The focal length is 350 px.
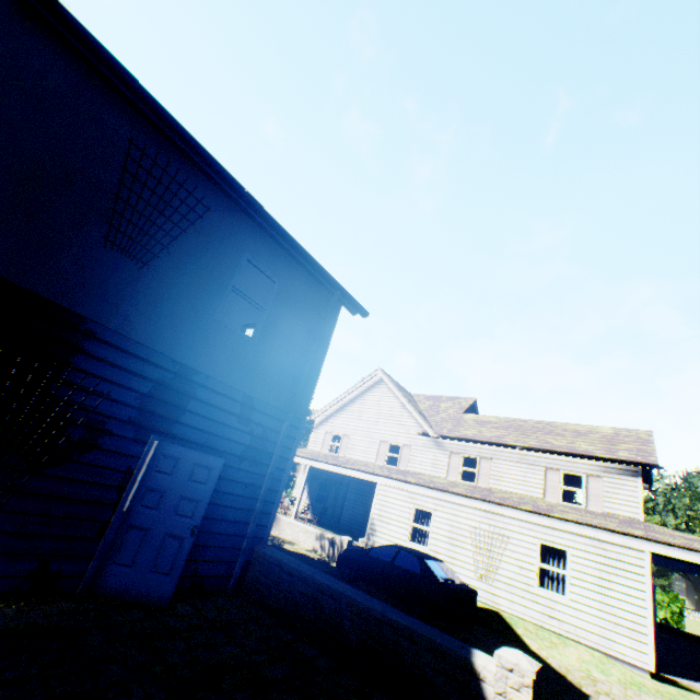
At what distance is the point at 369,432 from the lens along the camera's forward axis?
81.7 ft

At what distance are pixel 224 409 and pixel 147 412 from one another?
4.55 ft

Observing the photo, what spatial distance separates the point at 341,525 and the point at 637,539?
52.7 feet

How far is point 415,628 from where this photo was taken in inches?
195

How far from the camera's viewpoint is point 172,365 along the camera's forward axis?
19.4 feet

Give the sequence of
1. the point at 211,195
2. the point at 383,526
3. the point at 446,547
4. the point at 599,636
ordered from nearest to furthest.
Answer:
the point at 211,195, the point at 599,636, the point at 446,547, the point at 383,526

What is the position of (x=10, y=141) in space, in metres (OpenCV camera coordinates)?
(-4.26, -2.62, 4.39)

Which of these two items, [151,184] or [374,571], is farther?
[374,571]

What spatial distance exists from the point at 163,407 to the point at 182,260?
252 centimetres

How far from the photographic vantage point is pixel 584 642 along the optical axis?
10.9m

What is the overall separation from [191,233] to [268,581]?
6604 mm

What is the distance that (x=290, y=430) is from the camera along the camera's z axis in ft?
26.2

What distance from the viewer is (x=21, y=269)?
445 cm

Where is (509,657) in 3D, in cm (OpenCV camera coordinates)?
(192, 372, 423)

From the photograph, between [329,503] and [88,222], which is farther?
[329,503]

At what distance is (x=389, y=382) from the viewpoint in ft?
82.9

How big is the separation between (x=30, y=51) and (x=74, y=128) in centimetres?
90

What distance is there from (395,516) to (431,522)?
5.74 ft

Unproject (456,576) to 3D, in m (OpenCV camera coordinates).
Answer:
(3.33, 7.09, 10.94)

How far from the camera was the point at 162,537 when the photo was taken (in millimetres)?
5398

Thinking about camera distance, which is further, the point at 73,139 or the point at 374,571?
the point at 374,571

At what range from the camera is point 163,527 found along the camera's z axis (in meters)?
5.44

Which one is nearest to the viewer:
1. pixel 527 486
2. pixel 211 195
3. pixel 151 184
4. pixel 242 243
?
pixel 151 184
